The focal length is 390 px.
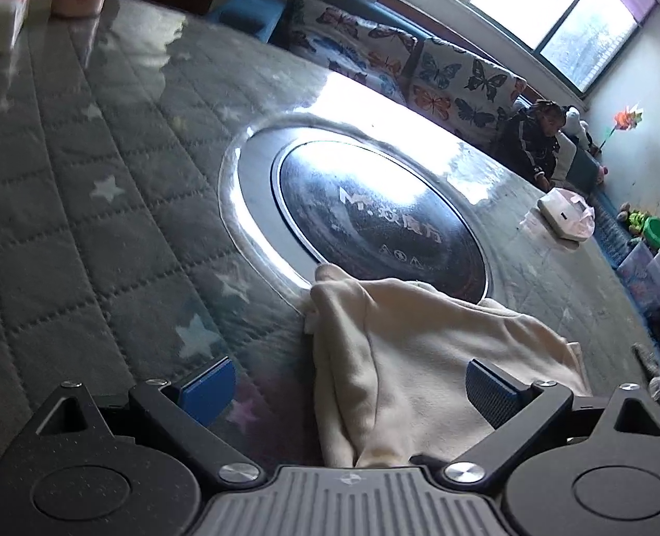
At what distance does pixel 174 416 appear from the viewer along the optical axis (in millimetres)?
77

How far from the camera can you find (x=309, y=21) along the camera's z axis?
1473 mm

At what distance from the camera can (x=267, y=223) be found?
27.1cm

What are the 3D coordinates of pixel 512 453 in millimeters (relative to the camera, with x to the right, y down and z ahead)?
(35, 36, 63)

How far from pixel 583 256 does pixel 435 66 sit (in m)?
1.448

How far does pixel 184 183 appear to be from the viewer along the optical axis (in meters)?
0.254

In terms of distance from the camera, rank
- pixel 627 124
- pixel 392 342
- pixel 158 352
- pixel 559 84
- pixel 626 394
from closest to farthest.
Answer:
pixel 626 394, pixel 158 352, pixel 392 342, pixel 627 124, pixel 559 84

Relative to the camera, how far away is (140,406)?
7.8 centimetres

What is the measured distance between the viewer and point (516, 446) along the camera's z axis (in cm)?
6.4

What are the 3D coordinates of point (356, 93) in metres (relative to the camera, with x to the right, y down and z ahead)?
(0.037, -0.264, 0.545)

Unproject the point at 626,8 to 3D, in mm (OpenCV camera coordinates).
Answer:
(2402, -2162, 1916)

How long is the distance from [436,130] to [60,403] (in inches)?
25.61

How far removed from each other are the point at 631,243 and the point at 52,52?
2556 mm

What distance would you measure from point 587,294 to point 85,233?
60.7cm

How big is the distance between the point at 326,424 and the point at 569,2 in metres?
3.366

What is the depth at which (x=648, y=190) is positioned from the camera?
1.909m

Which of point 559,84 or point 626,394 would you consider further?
point 559,84

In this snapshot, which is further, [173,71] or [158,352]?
[173,71]

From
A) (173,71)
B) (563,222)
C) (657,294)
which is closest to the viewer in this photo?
(173,71)

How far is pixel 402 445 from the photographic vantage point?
175 millimetres

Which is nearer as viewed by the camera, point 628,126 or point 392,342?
point 392,342

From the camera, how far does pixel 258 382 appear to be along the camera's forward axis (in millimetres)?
187

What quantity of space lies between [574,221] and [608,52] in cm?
310.6
